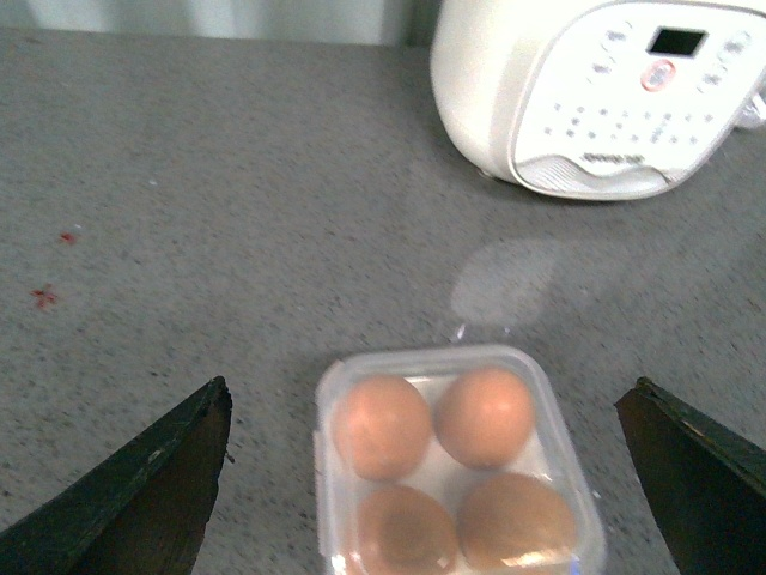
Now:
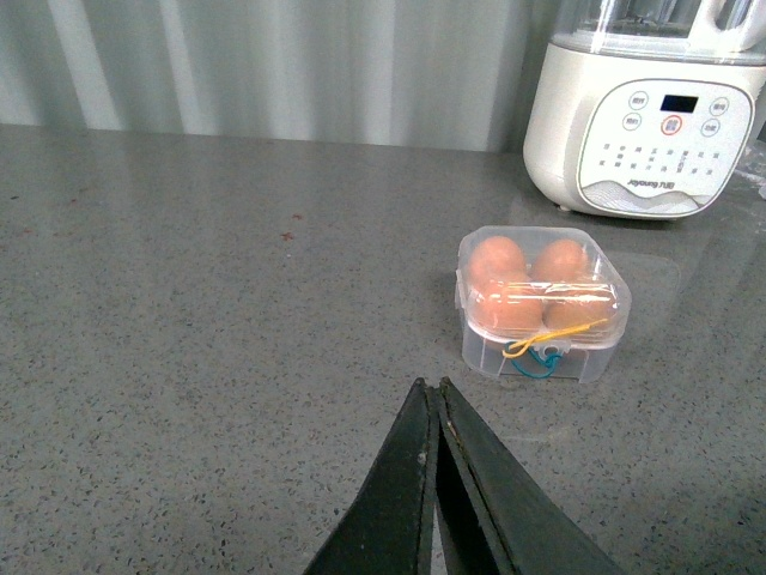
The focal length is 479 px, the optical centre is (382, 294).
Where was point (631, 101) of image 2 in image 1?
[605, 36]
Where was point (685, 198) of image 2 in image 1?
[653, 174]
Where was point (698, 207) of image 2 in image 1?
[668, 185]
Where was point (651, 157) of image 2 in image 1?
[619, 123]
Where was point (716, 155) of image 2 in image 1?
[709, 118]
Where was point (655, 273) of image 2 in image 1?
[608, 306]
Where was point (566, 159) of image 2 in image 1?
[495, 118]
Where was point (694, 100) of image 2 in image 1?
[699, 36]
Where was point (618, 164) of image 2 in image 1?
[570, 133]
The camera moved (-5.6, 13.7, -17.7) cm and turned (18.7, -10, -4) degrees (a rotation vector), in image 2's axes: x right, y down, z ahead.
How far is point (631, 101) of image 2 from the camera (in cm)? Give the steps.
Same point in image 1: (605, 36)
Lens distortion: small
Corrected for the turn = (605, 36) rotated by (-18.7, 10, 4) degrees = (697, 216)
Disparity in y = 216 − 101 = 115 px
Pixels from centre = 216 − 294 = -78 px
Depth = (focal length × move down − pixels from centre × move ahead) ÷ disparity = (479 × 13.7 − (-78) × (-17.7)) ÷ 115 = (6562.3 − 1380.6) ÷ 115 = 5181.7 ÷ 115 = 45.1 cm
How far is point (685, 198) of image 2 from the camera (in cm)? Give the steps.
Same point in image 1: (653, 174)
Lens distortion: small
Corrected for the turn = (653, 174) rotated by (-18.7, 10, 4) degrees = (772, 352)
Disparity in y = 352 − 198 = 154 px
Pixels from centre = 352 − 294 = 58 px
Depth = (focal length × move down − pixels from centre × move ahead) ÷ disparity = (479 × 13.7 − 58 × (-17.7)) ÷ 154 = (6562.3 − (-1026.6)) ÷ 154 = 7588.9 ÷ 154 = 49.3 cm
